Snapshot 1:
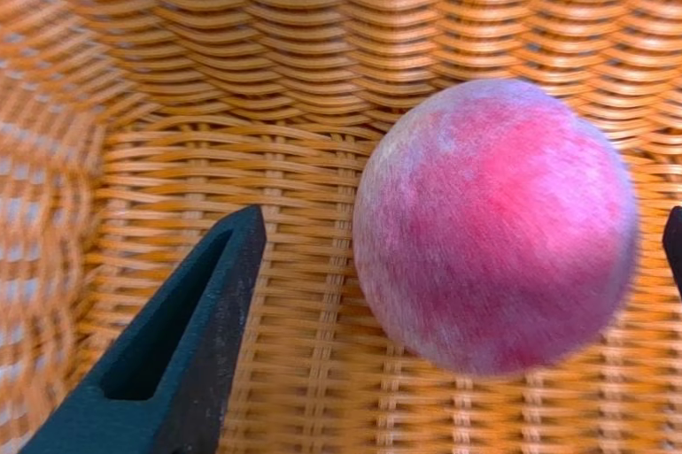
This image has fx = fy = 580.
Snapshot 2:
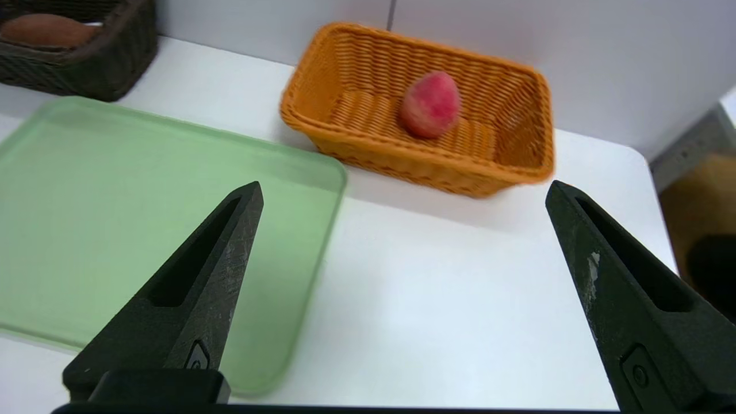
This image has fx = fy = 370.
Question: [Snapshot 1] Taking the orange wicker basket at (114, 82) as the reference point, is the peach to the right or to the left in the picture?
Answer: right

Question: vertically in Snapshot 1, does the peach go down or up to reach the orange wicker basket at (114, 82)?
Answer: up

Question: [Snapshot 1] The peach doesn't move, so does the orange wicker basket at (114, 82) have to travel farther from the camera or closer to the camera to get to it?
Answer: closer

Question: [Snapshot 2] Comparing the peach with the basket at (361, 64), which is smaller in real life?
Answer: peach

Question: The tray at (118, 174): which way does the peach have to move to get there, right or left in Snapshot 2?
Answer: left

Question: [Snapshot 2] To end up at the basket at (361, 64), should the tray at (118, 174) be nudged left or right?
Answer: right

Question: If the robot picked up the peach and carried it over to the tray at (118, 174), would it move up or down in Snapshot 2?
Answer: down

